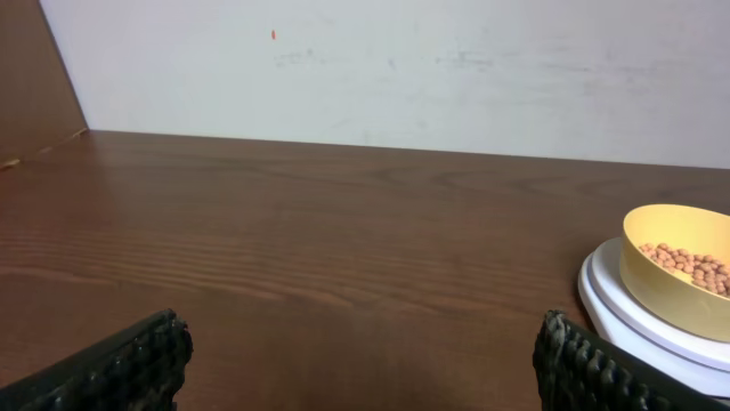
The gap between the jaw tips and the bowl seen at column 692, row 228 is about 0.347 meters.
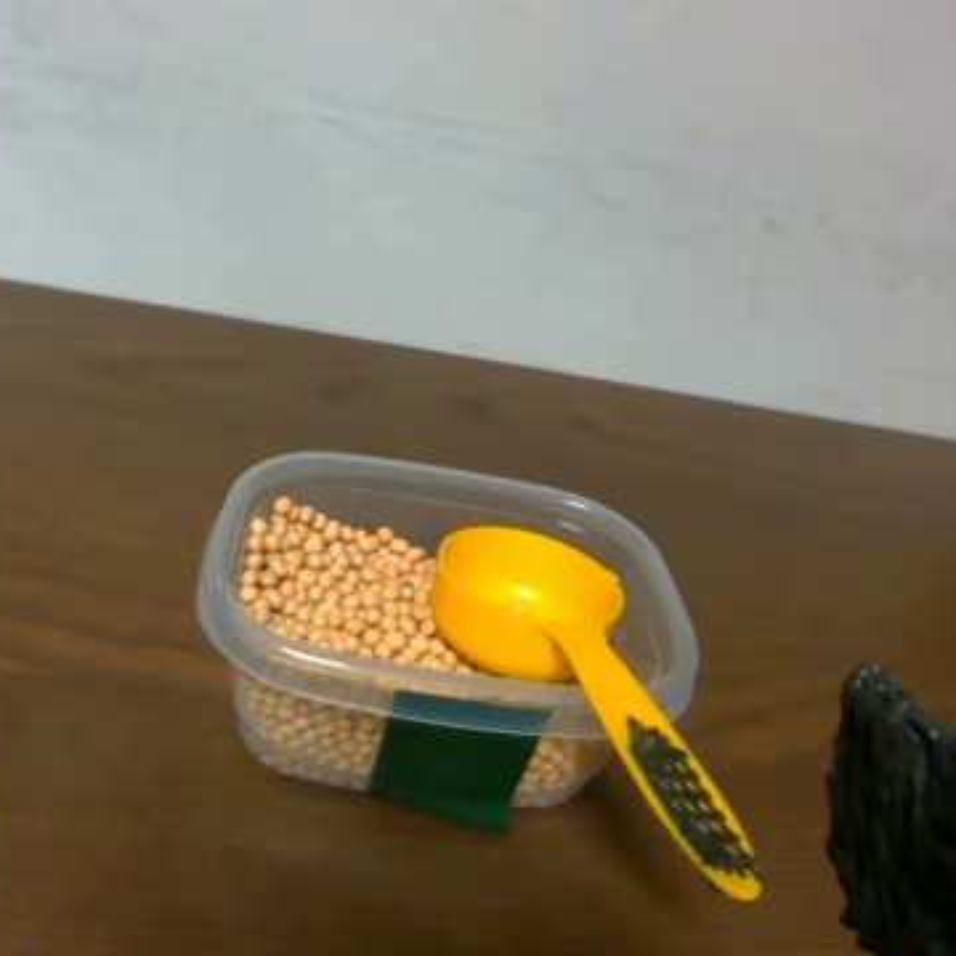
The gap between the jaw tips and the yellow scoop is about 0.196 meters.
